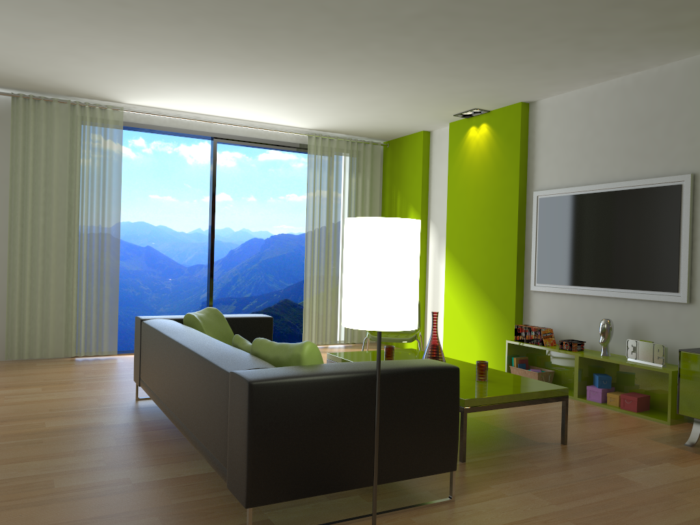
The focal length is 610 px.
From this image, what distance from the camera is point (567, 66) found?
4713 mm

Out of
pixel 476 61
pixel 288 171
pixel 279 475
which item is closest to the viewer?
pixel 279 475

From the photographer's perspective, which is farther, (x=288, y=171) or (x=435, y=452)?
(x=288, y=171)

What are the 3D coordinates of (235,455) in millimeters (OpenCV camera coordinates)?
(-453, 763, 2396)

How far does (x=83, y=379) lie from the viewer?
5.19 m

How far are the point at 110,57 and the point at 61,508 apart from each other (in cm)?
354

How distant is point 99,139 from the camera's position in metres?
6.20

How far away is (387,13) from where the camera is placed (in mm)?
3791

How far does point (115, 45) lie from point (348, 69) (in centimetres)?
179

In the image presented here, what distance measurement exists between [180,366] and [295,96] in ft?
11.0

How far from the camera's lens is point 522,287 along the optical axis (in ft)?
19.1

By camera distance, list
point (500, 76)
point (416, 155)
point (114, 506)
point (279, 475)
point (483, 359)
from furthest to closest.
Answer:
point (416, 155) → point (483, 359) → point (500, 76) → point (114, 506) → point (279, 475)

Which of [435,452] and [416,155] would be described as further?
[416,155]

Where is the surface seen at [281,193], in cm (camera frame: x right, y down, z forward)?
(-151, -153, 1333)

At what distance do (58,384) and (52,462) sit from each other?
201 cm

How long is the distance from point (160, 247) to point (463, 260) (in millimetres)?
8058

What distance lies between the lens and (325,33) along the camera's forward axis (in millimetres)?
4167

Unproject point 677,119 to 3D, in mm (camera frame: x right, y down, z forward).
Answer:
(2435, -1064, 4504)

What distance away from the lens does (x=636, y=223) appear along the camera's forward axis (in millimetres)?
4749

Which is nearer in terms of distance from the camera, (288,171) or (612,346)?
(612,346)

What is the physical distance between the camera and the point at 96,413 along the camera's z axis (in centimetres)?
411

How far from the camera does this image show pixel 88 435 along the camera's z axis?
3.60m

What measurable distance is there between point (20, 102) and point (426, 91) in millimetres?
3873
